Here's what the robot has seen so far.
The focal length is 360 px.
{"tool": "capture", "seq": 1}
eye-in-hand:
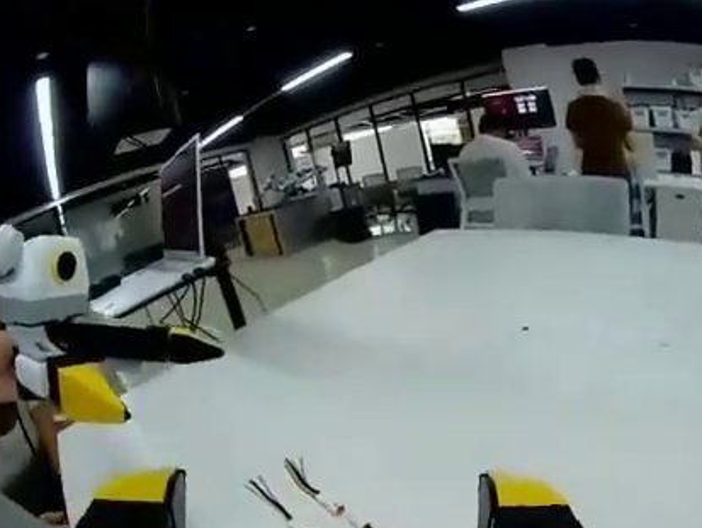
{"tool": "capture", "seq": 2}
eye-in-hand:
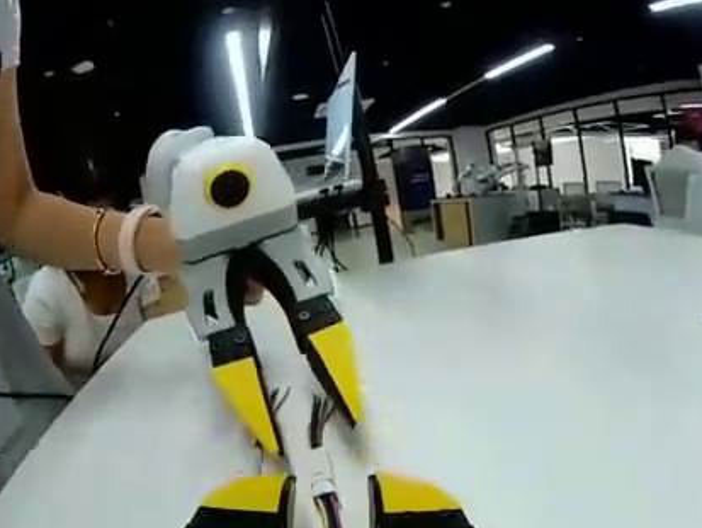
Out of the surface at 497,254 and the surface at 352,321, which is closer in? the surface at 352,321
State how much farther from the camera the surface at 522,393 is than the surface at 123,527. 7.4 centimetres
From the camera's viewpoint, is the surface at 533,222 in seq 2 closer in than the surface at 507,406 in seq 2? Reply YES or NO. NO
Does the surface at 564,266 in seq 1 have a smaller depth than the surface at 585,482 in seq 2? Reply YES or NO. NO
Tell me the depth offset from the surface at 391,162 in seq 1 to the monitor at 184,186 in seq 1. -483.0 centimetres
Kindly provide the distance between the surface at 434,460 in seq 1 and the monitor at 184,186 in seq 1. 67.3 centimetres
